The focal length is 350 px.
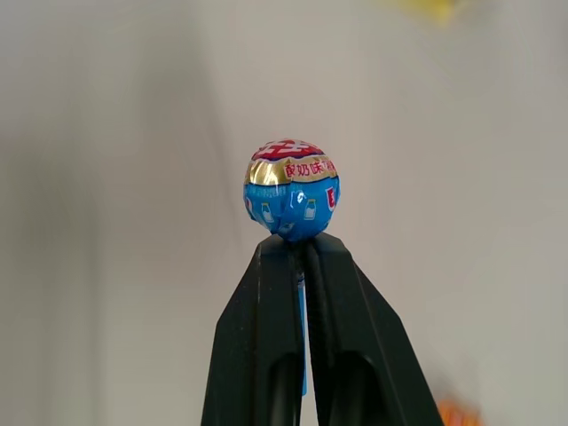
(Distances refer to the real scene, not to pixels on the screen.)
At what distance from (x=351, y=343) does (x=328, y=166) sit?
45mm

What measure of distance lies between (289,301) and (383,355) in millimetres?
19

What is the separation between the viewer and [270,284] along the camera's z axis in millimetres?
71

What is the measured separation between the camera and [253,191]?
0.09m

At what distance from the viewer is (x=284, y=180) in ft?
0.27

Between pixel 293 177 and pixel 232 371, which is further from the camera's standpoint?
pixel 293 177

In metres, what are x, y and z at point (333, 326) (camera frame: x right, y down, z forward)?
(0.010, 0.020, 0.062)

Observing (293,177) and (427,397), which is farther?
(293,177)

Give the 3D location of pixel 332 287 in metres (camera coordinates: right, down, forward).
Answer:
(0.011, 0.015, 0.069)

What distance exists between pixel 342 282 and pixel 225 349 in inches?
1.03

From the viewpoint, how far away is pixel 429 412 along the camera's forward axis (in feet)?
0.18

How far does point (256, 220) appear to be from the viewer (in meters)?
0.09

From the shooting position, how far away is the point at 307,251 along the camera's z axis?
0.08 m

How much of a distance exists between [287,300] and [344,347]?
0.01 metres

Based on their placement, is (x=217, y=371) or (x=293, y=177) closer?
(x=217, y=371)

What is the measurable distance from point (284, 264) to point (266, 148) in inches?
1.26

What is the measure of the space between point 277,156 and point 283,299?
37 mm

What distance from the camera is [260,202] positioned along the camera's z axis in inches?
3.36

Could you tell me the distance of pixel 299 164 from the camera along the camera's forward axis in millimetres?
86

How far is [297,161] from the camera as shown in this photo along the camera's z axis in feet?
0.28

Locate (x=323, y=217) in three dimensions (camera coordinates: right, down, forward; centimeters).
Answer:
(1.1, 0.1, 8.6)
